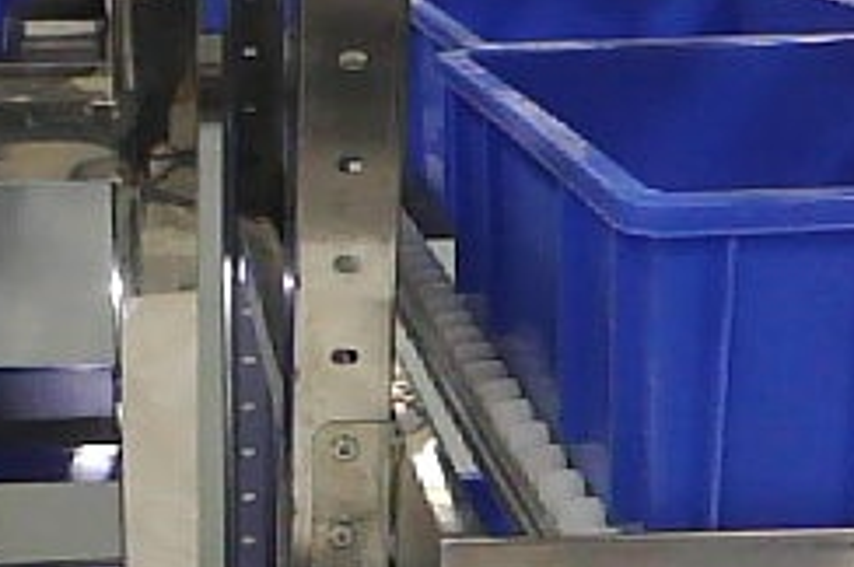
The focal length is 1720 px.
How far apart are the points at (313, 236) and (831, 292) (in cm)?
23.2
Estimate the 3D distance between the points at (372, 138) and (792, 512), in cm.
24.9
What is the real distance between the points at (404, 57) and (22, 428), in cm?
92.5
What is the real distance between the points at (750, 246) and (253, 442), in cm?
94.3
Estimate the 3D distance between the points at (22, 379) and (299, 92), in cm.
88.6
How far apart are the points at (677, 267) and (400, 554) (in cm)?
23.3
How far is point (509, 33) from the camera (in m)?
1.583
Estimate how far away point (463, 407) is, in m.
1.022
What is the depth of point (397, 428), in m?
0.855
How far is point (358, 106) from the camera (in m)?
0.775
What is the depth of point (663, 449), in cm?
73.8
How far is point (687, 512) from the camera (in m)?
0.744
